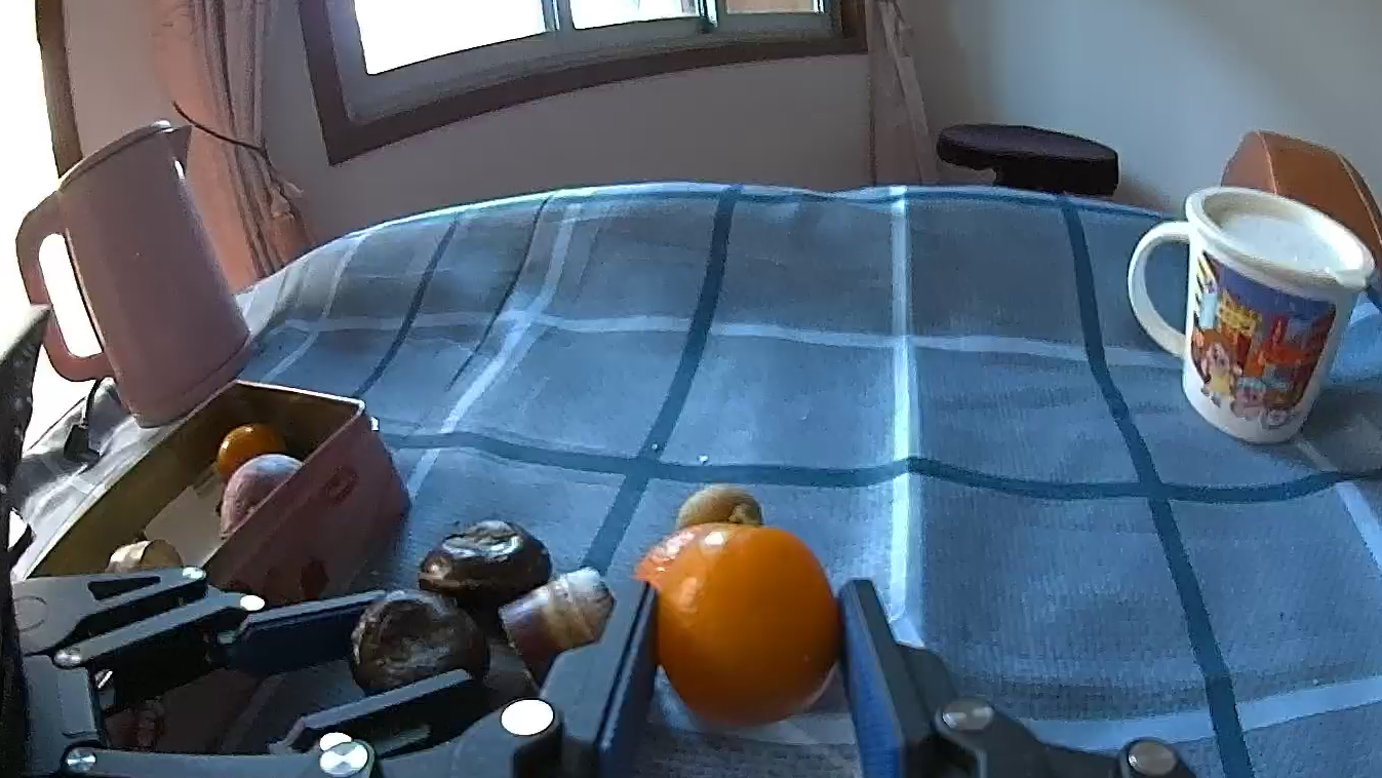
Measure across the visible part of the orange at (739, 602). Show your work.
Actual span ≈ 3.8 cm
Edge pixels: (720, 523), (769, 720)
Span in pixels = √((769 − 720)² + (720 − 523)²) = 203 px
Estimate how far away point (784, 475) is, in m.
0.237
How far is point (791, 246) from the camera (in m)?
0.343
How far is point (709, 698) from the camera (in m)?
0.105
